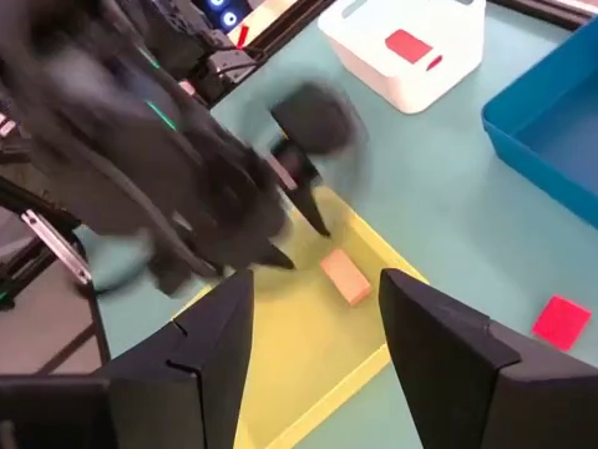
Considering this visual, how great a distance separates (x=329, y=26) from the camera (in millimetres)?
560

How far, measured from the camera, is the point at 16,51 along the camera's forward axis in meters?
0.20

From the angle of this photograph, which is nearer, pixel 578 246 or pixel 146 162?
pixel 146 162

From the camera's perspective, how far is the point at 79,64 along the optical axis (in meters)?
0.20

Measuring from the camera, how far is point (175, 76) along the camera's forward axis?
66.7 centimetres

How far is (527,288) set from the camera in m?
0.39

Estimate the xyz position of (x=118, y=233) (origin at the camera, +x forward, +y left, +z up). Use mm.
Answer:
(191, 86, -4)

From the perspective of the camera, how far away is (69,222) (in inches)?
28.68

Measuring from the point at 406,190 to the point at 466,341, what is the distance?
0.43 metres

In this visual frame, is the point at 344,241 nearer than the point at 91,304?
Yes

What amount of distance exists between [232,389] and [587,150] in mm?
469

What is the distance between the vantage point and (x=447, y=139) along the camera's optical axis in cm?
49.3

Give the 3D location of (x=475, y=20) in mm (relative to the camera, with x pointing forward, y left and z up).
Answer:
(458, -200, 231)

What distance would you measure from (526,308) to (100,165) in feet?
1.24

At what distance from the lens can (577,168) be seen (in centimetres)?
41.2

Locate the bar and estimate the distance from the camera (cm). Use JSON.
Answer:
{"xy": [345, 277], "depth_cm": 45.3}

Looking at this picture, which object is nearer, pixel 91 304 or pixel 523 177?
pixel 523 177

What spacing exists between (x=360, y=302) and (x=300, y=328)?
7.7 cm
